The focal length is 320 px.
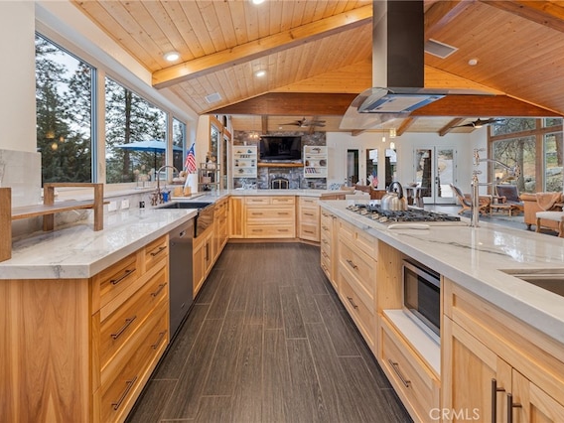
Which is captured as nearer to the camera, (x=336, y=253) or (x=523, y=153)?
(x=336, y=253)

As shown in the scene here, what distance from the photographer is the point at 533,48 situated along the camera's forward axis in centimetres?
521

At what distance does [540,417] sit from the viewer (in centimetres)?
74

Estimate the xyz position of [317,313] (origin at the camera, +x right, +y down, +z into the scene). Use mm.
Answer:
(311, 898, 2814)

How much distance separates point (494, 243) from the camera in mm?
1397

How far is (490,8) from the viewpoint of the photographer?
4.60 m

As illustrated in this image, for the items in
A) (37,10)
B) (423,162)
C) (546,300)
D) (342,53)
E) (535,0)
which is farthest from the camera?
(423,162)

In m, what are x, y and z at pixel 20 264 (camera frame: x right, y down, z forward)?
(-0.88, 0.18, 1.08)

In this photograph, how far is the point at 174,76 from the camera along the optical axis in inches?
143

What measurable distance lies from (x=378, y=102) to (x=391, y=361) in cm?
185

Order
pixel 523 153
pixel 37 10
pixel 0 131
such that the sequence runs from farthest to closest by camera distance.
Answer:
pixel 523 153
pixel 37 10
pixel 0 131

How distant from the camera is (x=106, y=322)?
1.25 m

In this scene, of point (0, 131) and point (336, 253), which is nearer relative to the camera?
point (0, 131)

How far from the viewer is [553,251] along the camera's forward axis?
1.24 meters

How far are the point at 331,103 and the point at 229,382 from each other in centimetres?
579

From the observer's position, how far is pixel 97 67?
2696 mm

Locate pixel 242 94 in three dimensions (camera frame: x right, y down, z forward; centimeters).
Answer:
(-73, -218, 597)

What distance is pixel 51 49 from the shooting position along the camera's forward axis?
2174mm

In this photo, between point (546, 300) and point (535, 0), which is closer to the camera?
point (546, 300)

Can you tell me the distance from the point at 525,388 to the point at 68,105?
2.91 meters

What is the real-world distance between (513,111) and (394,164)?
512 centimetres

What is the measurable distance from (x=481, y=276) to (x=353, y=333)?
1.69 metres

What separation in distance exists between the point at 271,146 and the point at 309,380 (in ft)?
29.1
